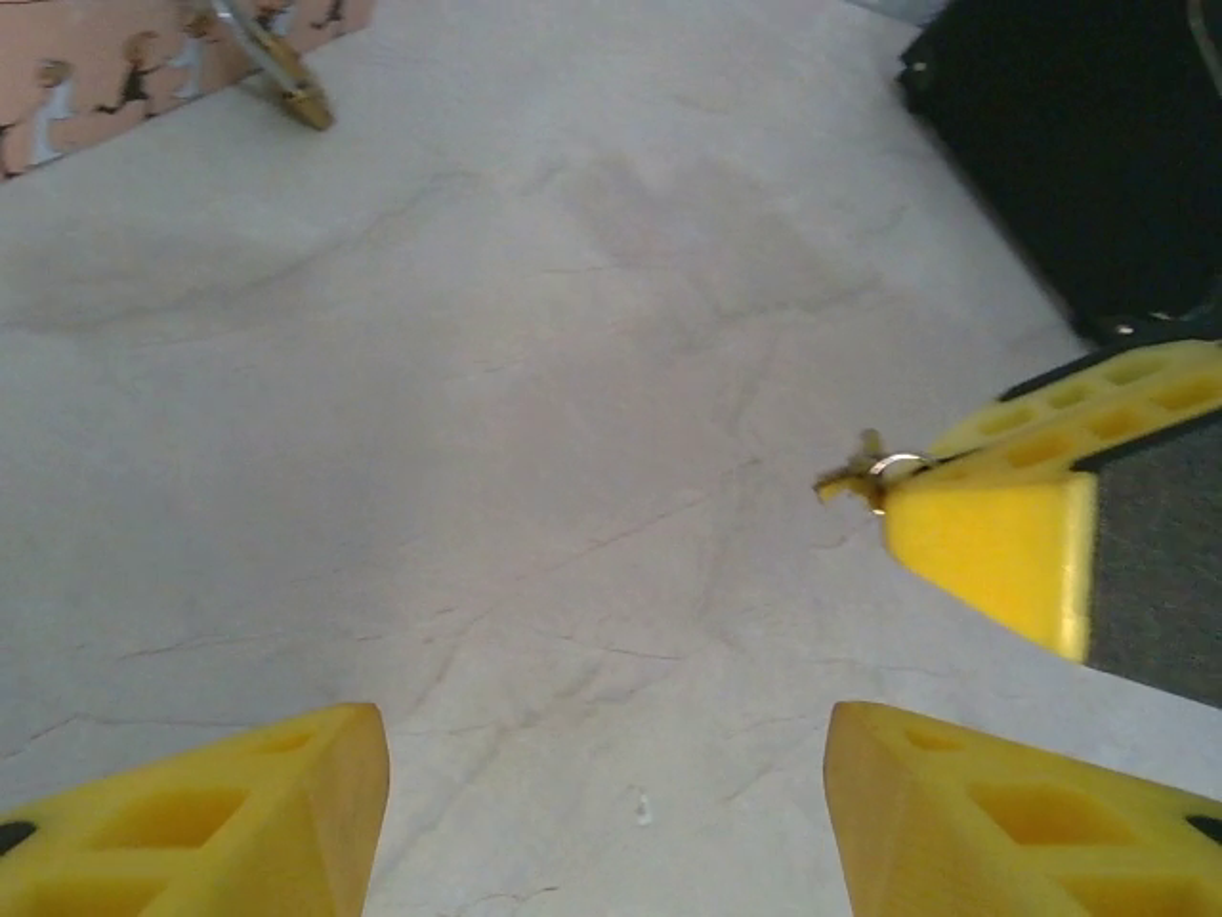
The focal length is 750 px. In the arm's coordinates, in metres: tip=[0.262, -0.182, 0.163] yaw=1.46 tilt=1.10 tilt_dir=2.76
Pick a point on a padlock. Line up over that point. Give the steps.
Padlock: pixel (293, 90)
Where the gripper would land: (353, 853)
Error right in the picture ≈ -0.074 m
Error up in the picture ≈ 0.251 m
Picture right, in the arm's axes = (cos(yaw), sin(yaw)) = (cos(1.46), sin(1.46)) = (0.111, 0.994)
Picture up, in the arm's axes = (-sin(yaw), cos(yaw)) = (-0.994, 0.111)
Move = error right × picture right + error up × picture up = -0.074 × (0.111, 0.994) + 0.251 × (-0.994, 0.111) = (-0.258, -0.046) m
Target = tip + move = (0.262, -0.182) + (-0.258, -0.046) = (0.004, -0.228) m
Distance to move = √((-0.258)² + (-0.046)²) = 0.262 m
Lined up to begin with (within 0.02 m)? 0.262 ≥ 0.02, so no
